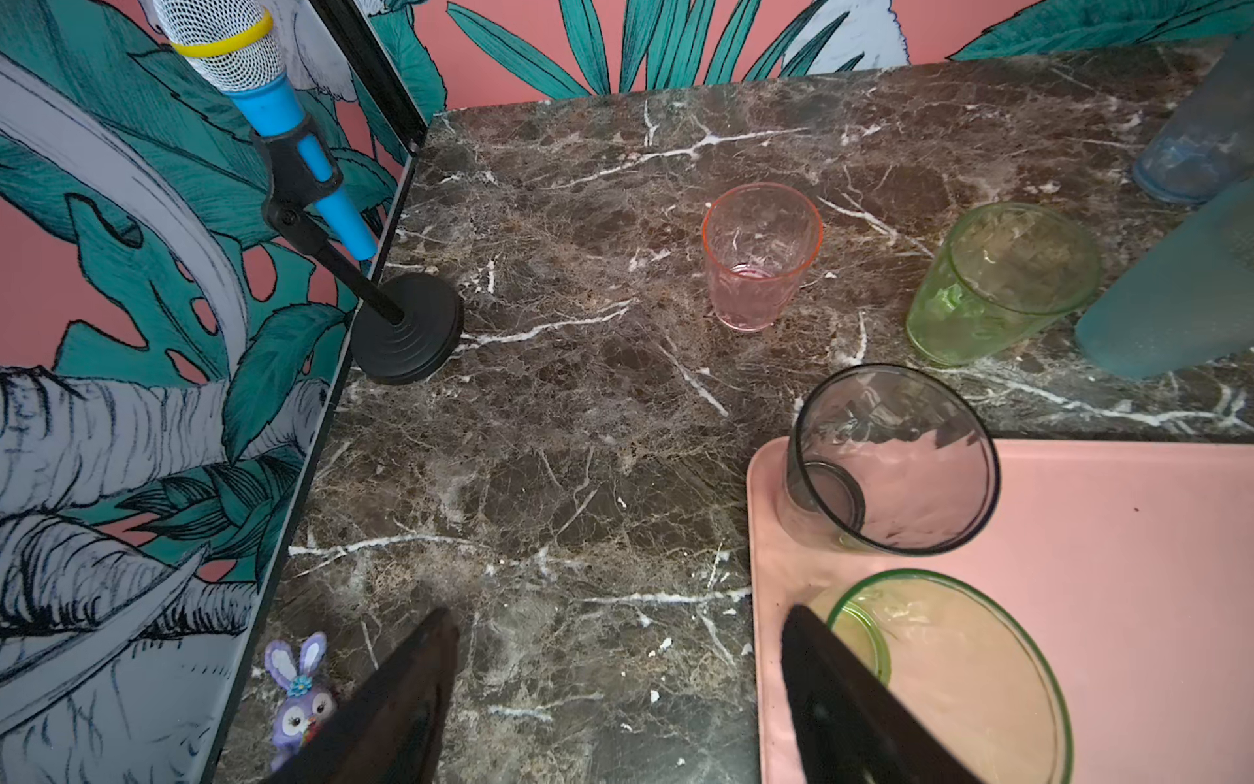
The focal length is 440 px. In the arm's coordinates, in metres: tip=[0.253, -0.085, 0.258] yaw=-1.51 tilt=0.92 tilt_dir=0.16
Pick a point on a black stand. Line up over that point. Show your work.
Black stand: pixel (407, 325)
Going straight down, the gripper lands at: (656, 613)
Error right in the image ≈ -0.226 m
Error up in the image ≈ 0.235 m
Image right, in the arm's axes = (cos(yaw), sin(yaw)) = (cos(-1.51), sin(-1.51)) = (0.061, -0.998)
Image up, in the arm's axes = (-sin(yaw), cos(yaw)) = (0.998, 0.061)
Move = error right · image right + error up · image up = -0.226 · (0.061, -0.998) + 0.235 · (0.998, 0.061) = (0.221, 0.240) m
New position = tip + move = (0.253, -0.085) + (0.221, 0.240) = (0.474, 0.155) m
Distance to move = √(0.221² + 0.240²) = 0.326 m
Lined up before moving (within 0.02 m)? 0.326 ≥ 0.02, so no
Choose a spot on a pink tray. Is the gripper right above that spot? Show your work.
Pink tray: pixel (1112, 553)
Going straight down, the gripper lands at: (656, 613)
Error right in the image ≈ 0.297 m
Error up in the image ≈ 0.030 m
Image right, in the arm's axes = (cos(yaw), sin(yaw)) = (cos(-1.51), sin(-1.51)) = (0.061, -0.998)
Image up, in the arm's axes = (-sin(yaw), cos(yaw)) = (0.998, 0.061)
Move = error right · image right + error up · image up = 0.297 · (0.061, -0.998) + 0.030 · (0.998, 0.061) = (0.048, -0.295) m
New position = tip + move = (0.253, -0.085) + (0.048, -0.295) = (0.301, -0.380) m
Distance to move = √(0.048² + (-0.295)²) = 0.299 m
Lined up (within 0.02 m)? 0.299 ≥ 0.02, so no
